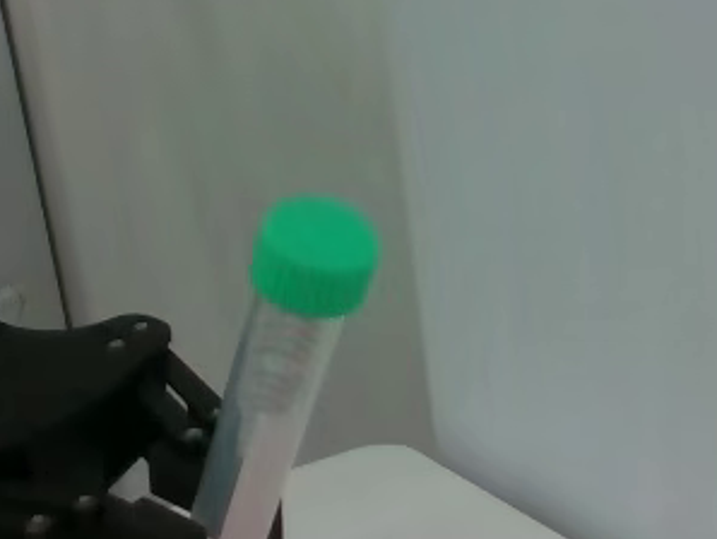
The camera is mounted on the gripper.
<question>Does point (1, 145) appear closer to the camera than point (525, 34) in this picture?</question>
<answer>No</answer>
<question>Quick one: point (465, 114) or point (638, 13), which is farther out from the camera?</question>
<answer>point (465, 114)</answer>
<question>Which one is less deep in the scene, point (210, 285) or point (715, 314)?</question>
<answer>point (715, 314)</answer>
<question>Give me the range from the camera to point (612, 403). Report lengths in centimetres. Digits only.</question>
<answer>71.3</answer>
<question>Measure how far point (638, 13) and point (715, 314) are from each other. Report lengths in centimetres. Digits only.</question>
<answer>13.4</answer>
